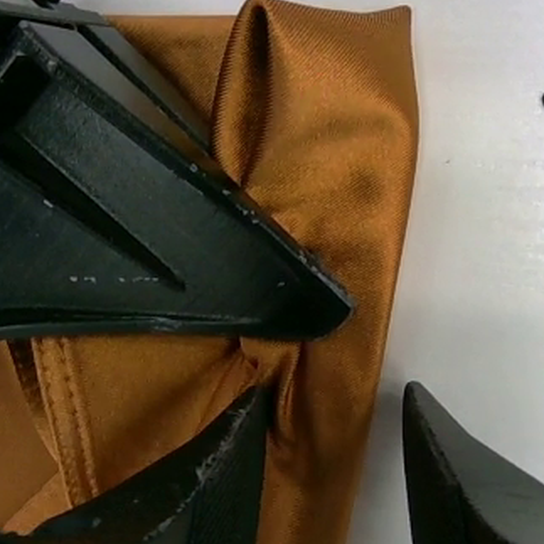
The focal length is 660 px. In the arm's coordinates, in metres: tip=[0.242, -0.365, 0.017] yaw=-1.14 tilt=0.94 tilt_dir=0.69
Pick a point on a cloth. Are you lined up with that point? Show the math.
Cloth: at (7, 433)
Spot straight below the gripper: (328, 400)
Error right in the image ≈ -0.098 m
Error up in the image ≈ -0.013 m
Image right, in the arm's axes = (cos(yaw), sin(yaw)) = (cos(-1.14), sin(-1.14)) = (0.418, -0.909)
Image up, in the arm's axes = (-sin(yaw), cos(yaw)) = (0.909, 0.418)
Move = error right × image right + error up × image up = -0.098 × (0.418, -0.909) + (-0.013) × (0.909, 0.418) = (-0.053, 0.084) m
Goal = tip + move = (0.242, -0.365) + (-0.053, 0.084) = (0.189, -0.281) m
Length of the move = √((-0.053)² + 0.084²) = 0.099 m
Lined up (within 0.02 m)? 0.099 ≥ 0.02, so no
